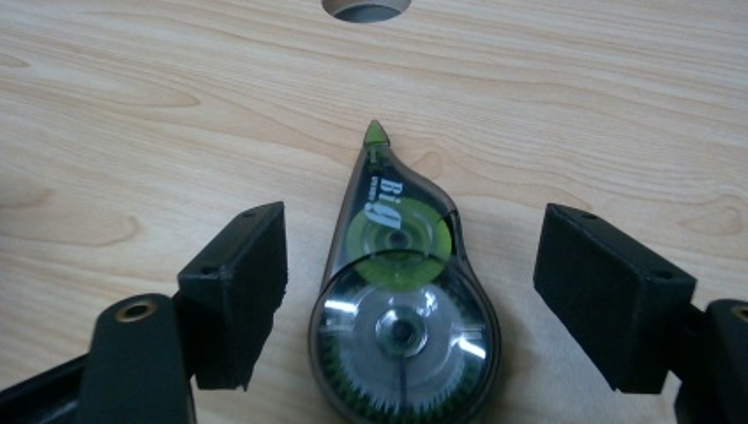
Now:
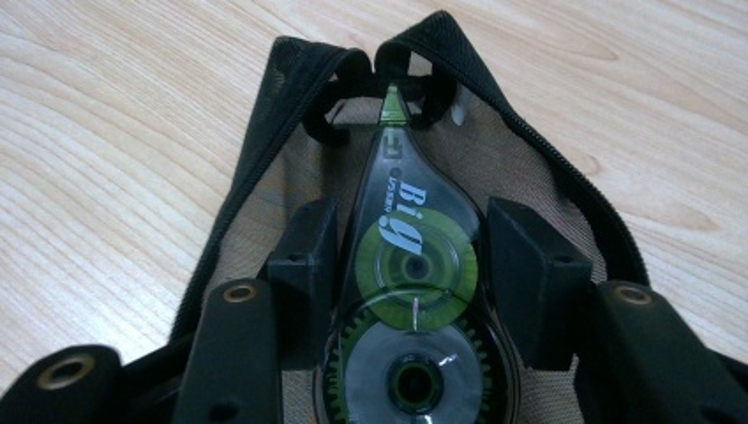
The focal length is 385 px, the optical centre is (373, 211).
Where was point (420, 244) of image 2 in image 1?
moved
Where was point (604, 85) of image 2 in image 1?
[174, 133]
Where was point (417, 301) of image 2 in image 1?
moved
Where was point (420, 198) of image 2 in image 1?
moved
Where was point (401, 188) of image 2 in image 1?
moved
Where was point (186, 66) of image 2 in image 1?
out of view
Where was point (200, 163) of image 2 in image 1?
out of view
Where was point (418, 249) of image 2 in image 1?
moved
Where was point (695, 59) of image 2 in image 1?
[284, 89]
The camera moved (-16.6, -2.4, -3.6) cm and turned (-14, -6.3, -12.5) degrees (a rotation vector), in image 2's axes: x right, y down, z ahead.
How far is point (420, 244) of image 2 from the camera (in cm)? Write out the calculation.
In image 1: it moved, so can't triangulate
Depth by eye ≈ 8.3 cm
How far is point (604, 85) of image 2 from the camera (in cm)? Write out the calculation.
In image 1: (174, 133)
Lens distortion: small
Without the rotation = (174, 133) rotated by (14, 6.3, 12.5) degrees = (241, -5)
Parallax in x = 241 - 604 = -363 px
Pixels from centre = 241 - 373 = -132 px
Depth = (focal length · move right - pixels from centre · move ahead) / parallax = (385 · (-16.6) - (-132) · (-3.6)) / (-363) = (-6391 - 475.2) / (-363) = -6866.2 / (-363) = 18.9 cm
